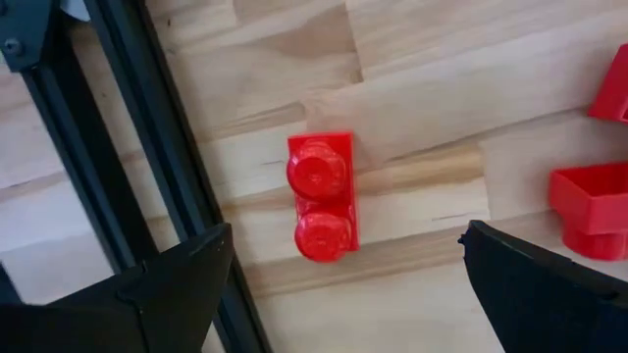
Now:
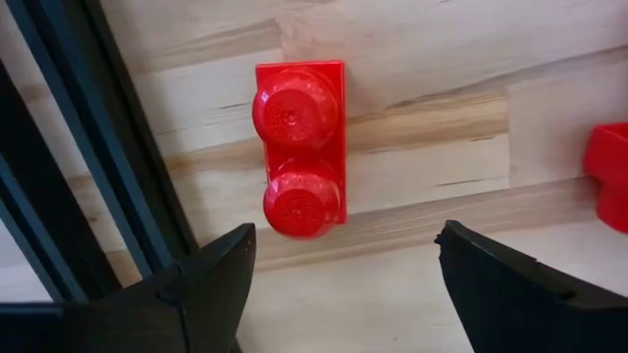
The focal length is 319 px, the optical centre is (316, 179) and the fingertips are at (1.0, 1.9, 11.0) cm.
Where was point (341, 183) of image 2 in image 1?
[352, 220]
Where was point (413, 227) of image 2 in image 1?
[415, 254]
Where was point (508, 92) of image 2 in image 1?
[480, 147]
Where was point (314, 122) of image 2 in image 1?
[330, 178]
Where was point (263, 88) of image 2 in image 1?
[293, 154]
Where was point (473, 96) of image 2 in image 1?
[452, 150]
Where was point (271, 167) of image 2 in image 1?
[300, 209]
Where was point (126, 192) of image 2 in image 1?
[193, 229]
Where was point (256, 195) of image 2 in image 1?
[288, 230]
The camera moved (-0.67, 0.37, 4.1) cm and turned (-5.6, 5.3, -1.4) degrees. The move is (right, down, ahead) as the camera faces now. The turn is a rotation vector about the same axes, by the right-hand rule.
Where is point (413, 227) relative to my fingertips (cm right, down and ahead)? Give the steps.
Same point in image 1: (415, 254)
Lens distortion: small
Corrected for the turn = (415, 254) rotated by (5.6, -5.3, 1.4) degrees = (381, 222)
Shift in x = 381 - 413 = -32 px
Pixels from centre = 381 - 316 = 65 px
Depth = (focal length × move right - pixels from centre × move ahead) / shift = (319 × (-0.67) - 65 × 4.1) / (-32) = (-213.73 - 266.5) / (-32) = -480.23 / (-32) = 15.0 cm
Right of the camera = (x - centre x) × depth / focal length = (413 - 316) × 15.0 / 319 = 4.6 cm
Down from the camera = (y - centre y) × depth / focal length = (227 - 179) × 15.0 / 319 = 2.3 cm
From the fingertips = (right, down, depth) - fingertips = (4.6, 2.3, 15.0) - (1.0, 1.9, 11.0) = (3.6, 0.4, 4.0) cm
Between the fingers? no
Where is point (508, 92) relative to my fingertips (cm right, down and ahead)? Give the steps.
Same point in image 1: (480, 147)
Lens distortion: small
Corrected for the turn = (480, 147) rotated by (5.6, -5.3, 1.4) degrees = (447, 121)
Shift in x = 447 - 508 = -61 px
Pixels from centre = 447 - 316 = 131 px
Depth = (focal length × move right - pixels from centre × move ahead) / shift = (319 × (-0.67) - 131 × 4.1) / (-61) = (-213.73 - 537.1) / (-61) = -750.83 / (-61) = 12.3 cm
Right of the camera = (x - centre x) × depth / focal length = (508 - 316) × 12.3 / 319 = 7.4 cm
Down from the camera = (y - centre y) × depth / focal length = (92 - 179) × 12.3 / 319 = -3.4 cm
From the fingertips = (right, down, depth) - fingertips = (7.4, -3.4, 12.3) - (1.0, 1.9, 11.0) = (6.4, -5.3, 1.3) cm
Between the fingers? no
